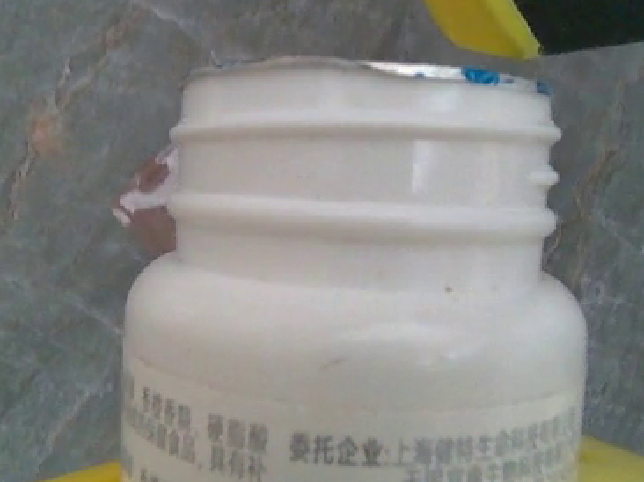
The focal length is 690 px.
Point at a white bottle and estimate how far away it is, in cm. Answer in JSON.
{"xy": [358, 365], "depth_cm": 5.3}
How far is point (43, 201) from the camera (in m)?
0.211
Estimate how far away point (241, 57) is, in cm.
24.5
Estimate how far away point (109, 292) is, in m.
0.201
